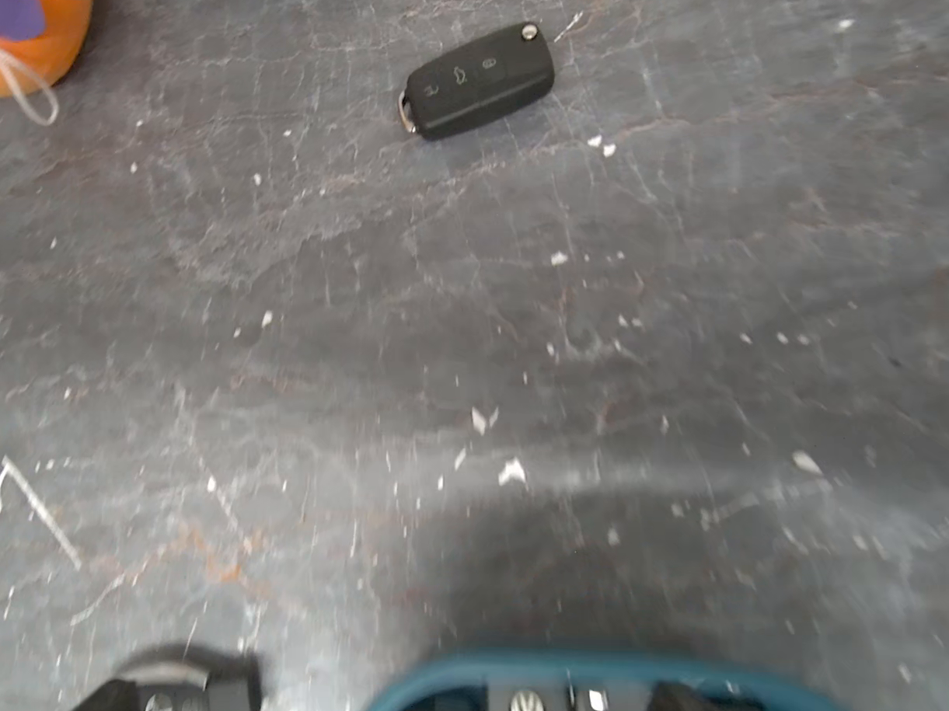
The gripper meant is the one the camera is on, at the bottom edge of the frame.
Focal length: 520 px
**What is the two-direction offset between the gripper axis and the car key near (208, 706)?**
8.1 centimetres left; 11.4 centimetres down

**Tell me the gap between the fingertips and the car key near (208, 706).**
16.1 centimetres

